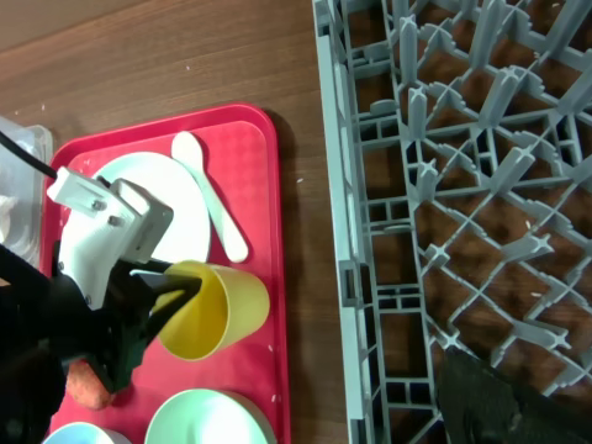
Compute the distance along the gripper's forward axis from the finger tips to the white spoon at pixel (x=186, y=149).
roughly 33.9cm
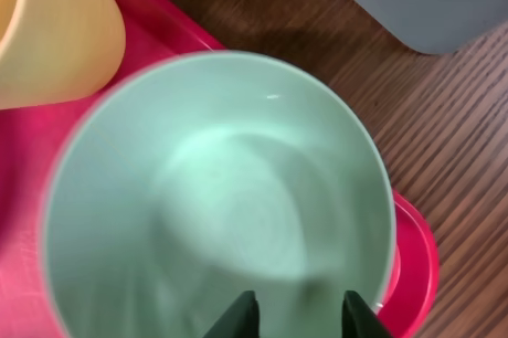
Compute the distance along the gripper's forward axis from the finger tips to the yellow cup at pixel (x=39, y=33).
roughly 2.0cm
